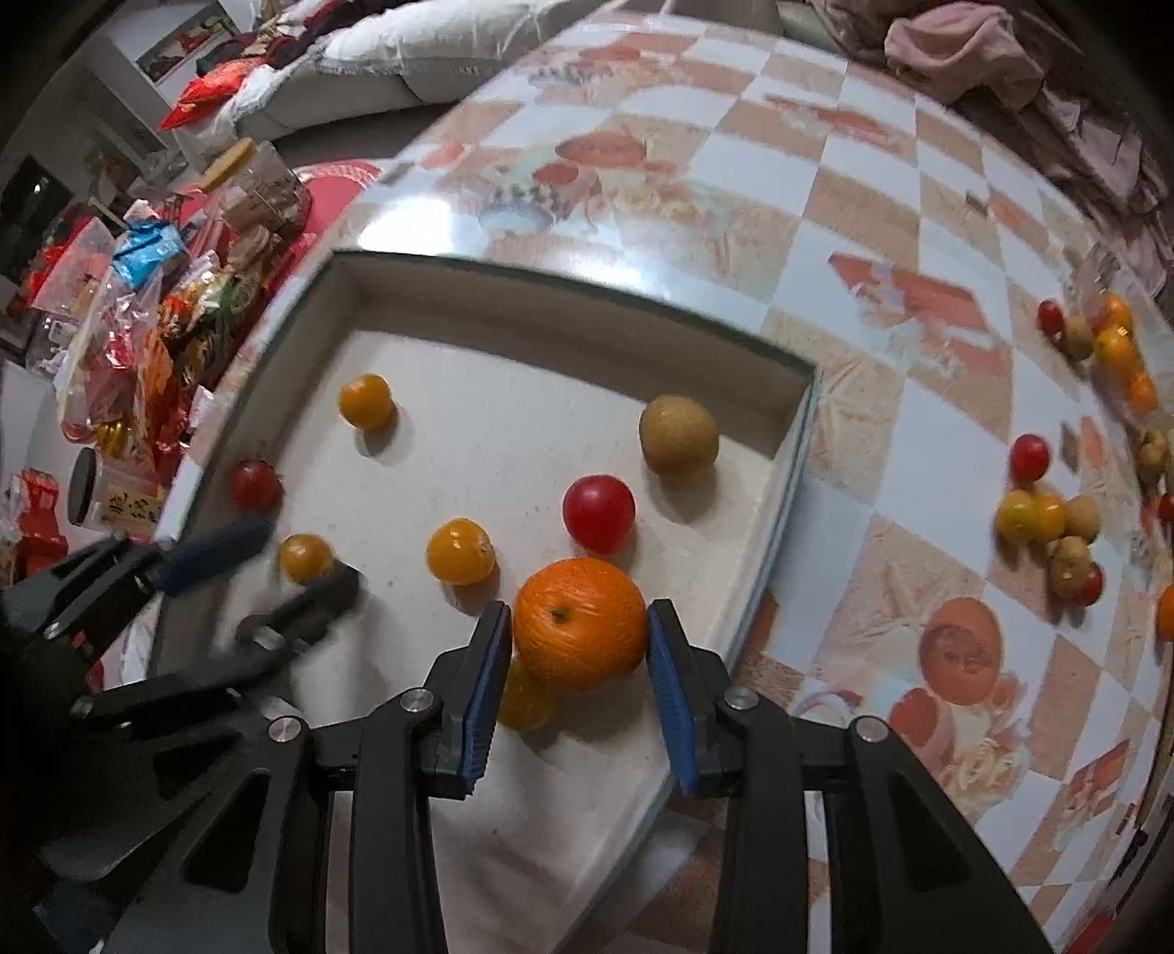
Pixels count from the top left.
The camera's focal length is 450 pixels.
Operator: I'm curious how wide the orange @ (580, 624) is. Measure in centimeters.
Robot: 3.5 cm, roughly.
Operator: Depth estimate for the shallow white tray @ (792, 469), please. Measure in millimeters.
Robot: It's roughly 117 mm from the lens.
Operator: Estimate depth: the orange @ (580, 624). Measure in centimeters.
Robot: Somewhere near 10.3 cm.
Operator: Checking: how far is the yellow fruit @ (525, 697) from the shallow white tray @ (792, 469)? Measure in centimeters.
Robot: Around 10.1 cm.
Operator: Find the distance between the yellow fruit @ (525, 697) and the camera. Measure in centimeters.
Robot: 12.3 cm, roughly.
